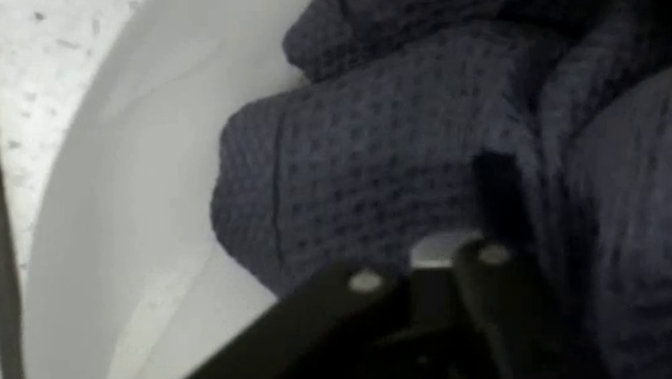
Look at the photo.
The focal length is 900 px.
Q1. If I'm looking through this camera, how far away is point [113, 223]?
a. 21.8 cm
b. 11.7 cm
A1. a. 21.8 cm

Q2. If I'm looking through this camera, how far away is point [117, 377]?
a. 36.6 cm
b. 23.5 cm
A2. b. 23.5 cm

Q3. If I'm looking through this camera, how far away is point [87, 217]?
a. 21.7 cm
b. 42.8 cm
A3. a. 21.7 cm

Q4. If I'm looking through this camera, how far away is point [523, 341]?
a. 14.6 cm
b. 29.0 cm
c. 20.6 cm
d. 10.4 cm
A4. d. 10.4 cm

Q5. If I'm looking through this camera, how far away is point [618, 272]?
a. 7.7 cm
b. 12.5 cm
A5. b. 12.5 cm

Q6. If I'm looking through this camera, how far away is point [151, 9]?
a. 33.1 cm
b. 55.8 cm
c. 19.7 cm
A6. c. 19.7 cm

